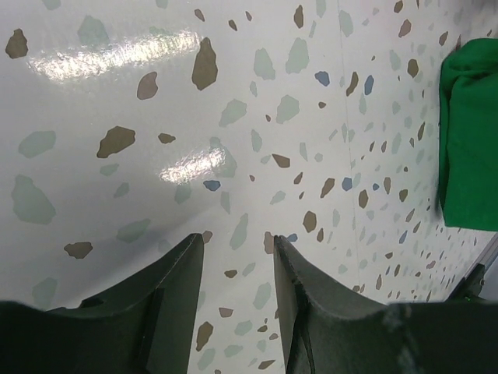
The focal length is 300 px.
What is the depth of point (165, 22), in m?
0.138
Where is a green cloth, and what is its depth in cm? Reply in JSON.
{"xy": [469, 70], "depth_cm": 30.7}
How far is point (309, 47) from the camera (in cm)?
19.4
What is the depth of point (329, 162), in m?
0.234
